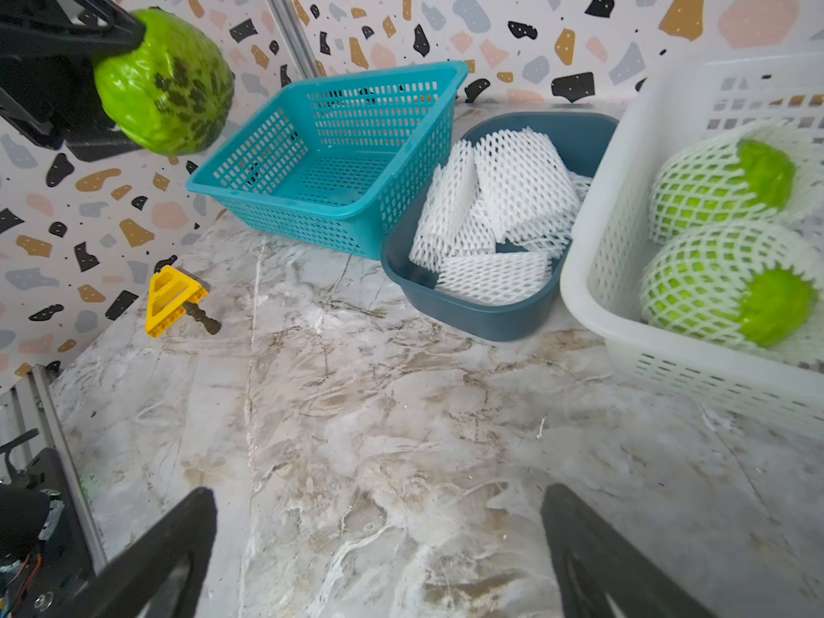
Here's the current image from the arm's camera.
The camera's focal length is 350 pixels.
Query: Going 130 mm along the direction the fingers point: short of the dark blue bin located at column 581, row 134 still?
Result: yes
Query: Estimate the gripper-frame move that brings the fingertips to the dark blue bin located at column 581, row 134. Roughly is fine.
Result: You'd move 8 in to the right, 3 in up and 13 in forward.
